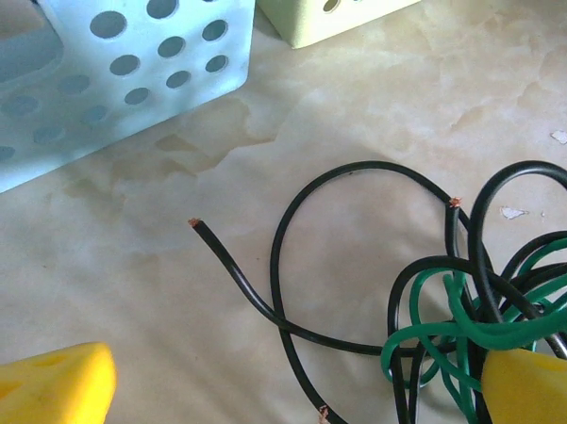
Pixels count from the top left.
Does the end effector have to travel left to line up with the blue basket at [113, 75]?
(A) Yes (B) No
(A) Yes
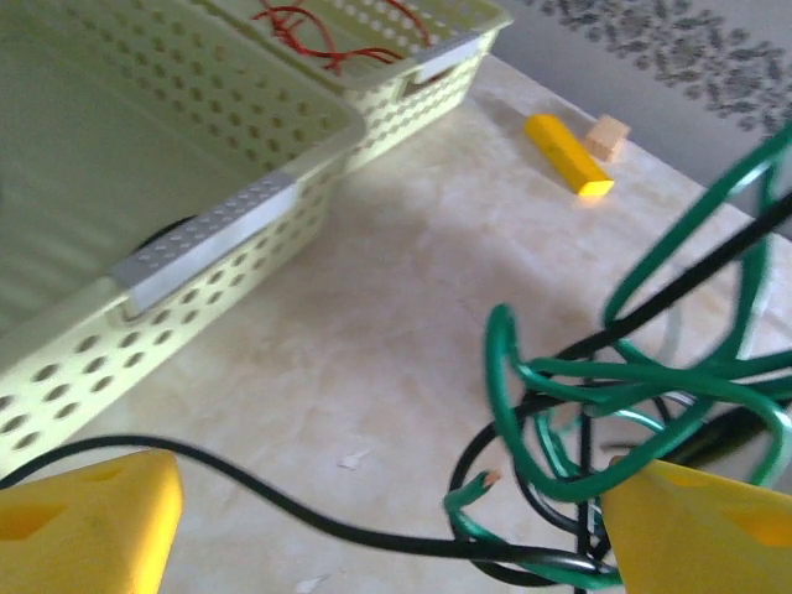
Does the end effector have to travel left to line up with the yellow block?
(A) No (B) Yes
(A) No
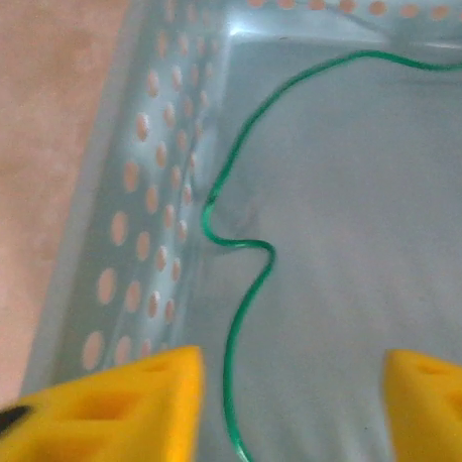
Does the end effector have to travel left to line up with the pale blue perforated plastic basket at [139, 190]?
(A) No (B) Yes
(B) Yes
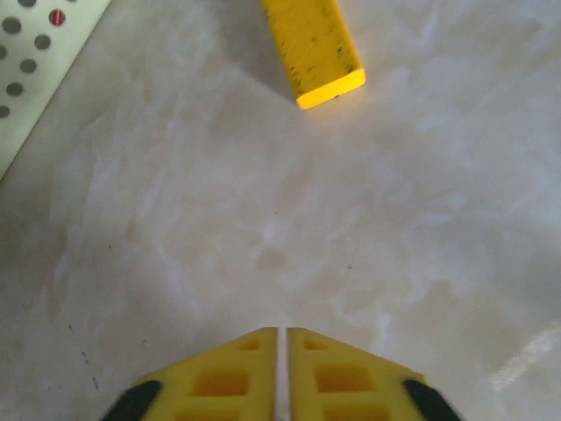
Does the end effector have to travel left to line up with the yellow block?
(A) Yes (B) No
(B) No
